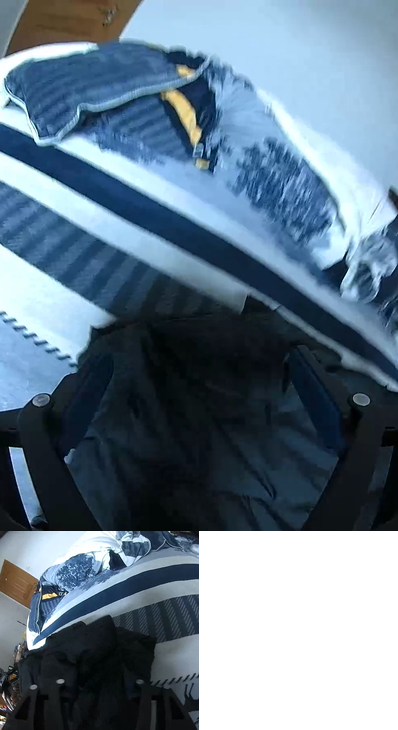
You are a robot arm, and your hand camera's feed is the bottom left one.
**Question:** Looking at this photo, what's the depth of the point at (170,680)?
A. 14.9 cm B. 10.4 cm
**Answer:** B. 10.4 cm

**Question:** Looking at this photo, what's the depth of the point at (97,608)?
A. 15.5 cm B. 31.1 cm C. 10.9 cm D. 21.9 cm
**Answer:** B. 31.1 cm

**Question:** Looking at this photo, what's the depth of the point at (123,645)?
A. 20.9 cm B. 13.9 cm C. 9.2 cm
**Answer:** B. 13.9 cm

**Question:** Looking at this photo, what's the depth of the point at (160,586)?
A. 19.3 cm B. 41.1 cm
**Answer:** A. 19.3 cm

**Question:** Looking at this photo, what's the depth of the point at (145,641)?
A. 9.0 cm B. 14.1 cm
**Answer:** B. 14.1 cm

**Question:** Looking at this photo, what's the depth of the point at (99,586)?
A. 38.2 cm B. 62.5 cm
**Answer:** A. 38.2 cm

